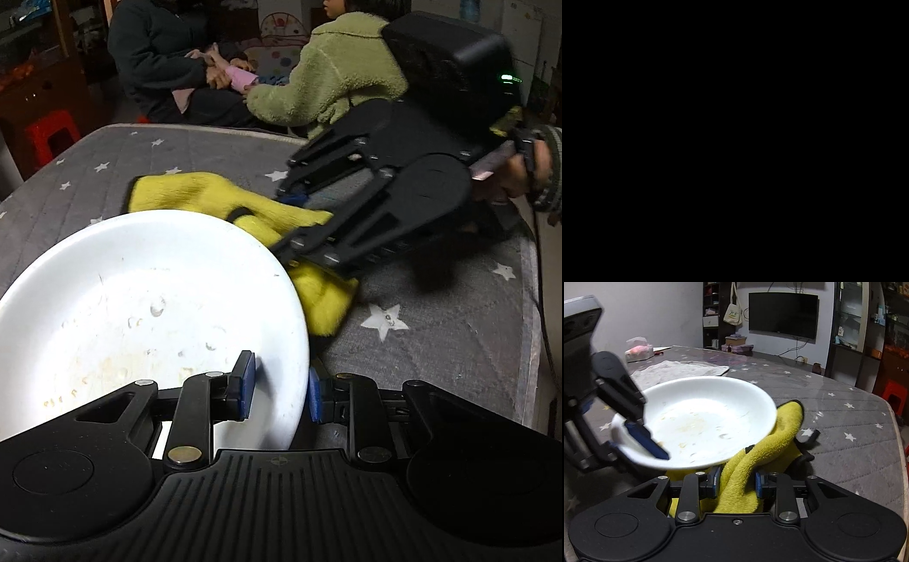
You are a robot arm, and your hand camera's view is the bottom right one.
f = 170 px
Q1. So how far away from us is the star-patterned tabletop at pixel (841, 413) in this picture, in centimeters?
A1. Its depth is about 30.5 cm.

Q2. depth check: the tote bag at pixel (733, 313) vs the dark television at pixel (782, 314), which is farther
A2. The tote bag is further.

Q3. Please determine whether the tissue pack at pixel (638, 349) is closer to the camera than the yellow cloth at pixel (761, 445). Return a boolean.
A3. false

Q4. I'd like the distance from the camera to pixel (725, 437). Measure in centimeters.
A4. It's about 22.5 cm away.

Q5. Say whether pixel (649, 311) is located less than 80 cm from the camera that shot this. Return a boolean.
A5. false

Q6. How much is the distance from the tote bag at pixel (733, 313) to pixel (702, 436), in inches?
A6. They're about 105.1 in apart.

